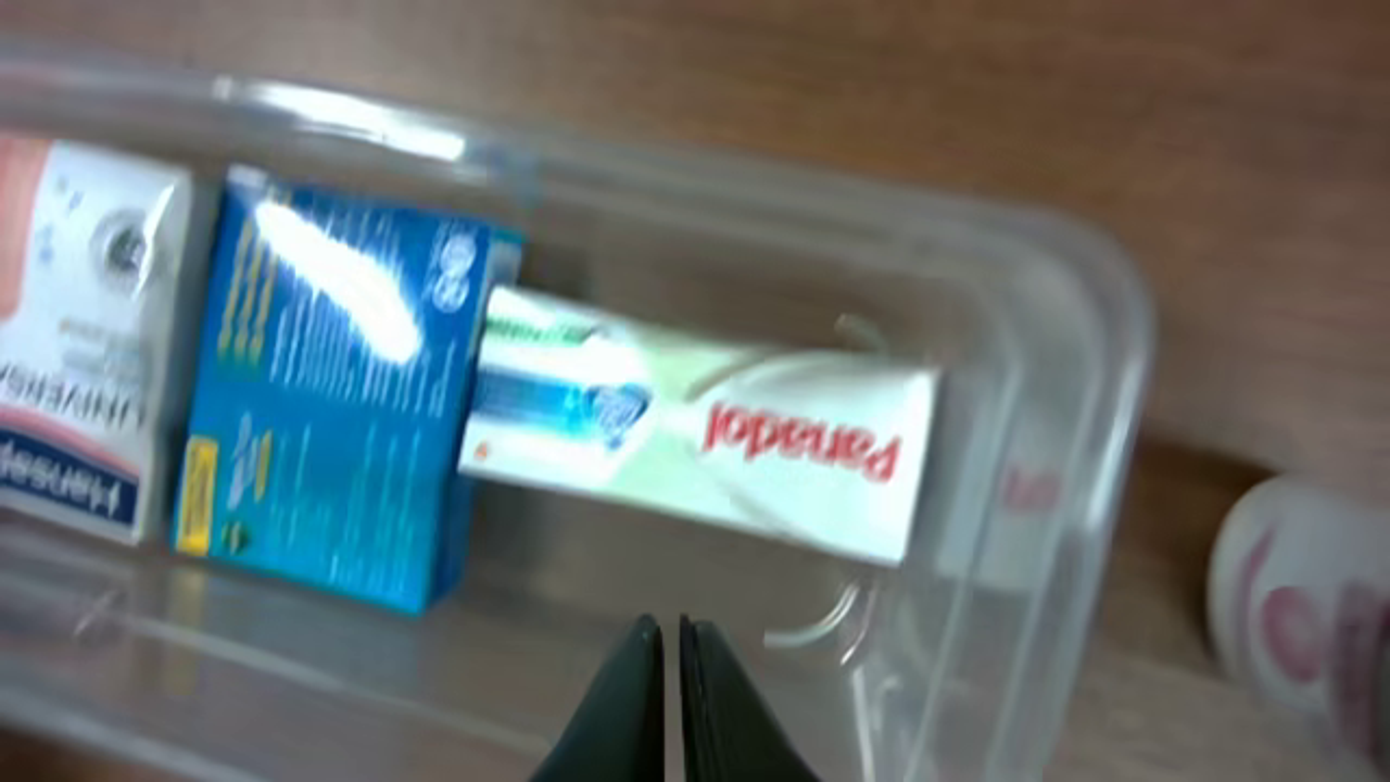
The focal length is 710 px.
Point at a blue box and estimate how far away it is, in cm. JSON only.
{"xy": [355, 274], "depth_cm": 18.8}
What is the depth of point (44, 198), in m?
0.190
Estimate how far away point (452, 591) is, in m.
0.231
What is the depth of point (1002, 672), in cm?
20.5
